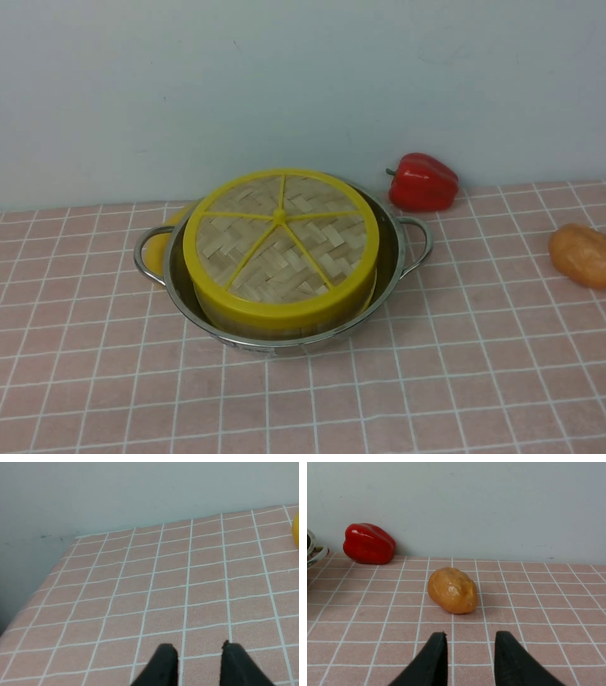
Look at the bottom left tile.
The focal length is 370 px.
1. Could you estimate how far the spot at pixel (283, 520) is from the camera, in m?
0.503 m
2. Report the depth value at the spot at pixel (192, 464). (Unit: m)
0.543 m
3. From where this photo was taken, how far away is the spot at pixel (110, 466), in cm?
56.8 cm
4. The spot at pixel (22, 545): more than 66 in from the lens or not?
no
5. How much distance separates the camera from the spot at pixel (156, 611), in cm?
41.3 cm
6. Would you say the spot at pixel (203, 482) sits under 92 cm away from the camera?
yes
